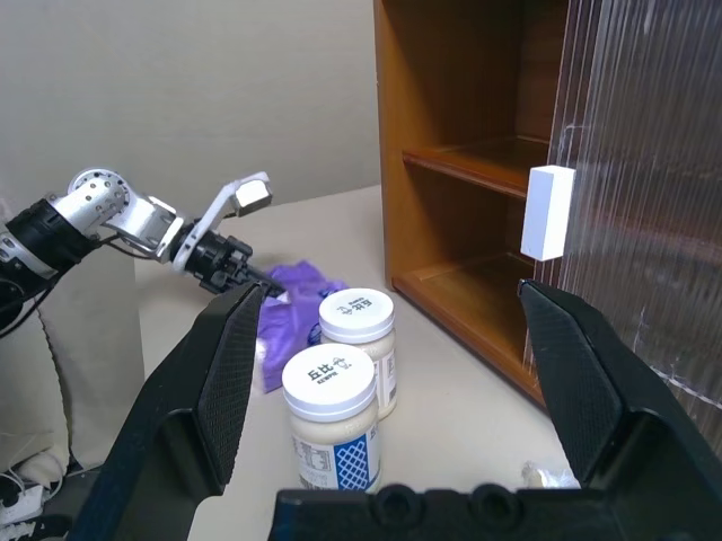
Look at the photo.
From this vantage point, how far off is the surface at (245, 360)?
9.4 centimetres.
Next, the distance between the surface at (463, 411) and the surface at (245, 360).
29.9 centimetres.
How far does the surface at (465, 265) lie from the point of view of this shot?
53.2 centimetres.
How far away does the surface at (619, 116) sit from the point where this was shot?
23.6 centimetres.
